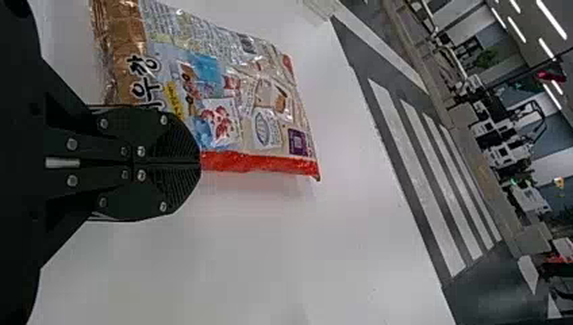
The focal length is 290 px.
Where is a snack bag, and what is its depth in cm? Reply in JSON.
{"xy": [192, 69], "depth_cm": 23.0}
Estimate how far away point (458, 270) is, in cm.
285.0
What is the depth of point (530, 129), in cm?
1062.2
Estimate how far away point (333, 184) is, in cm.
39.6
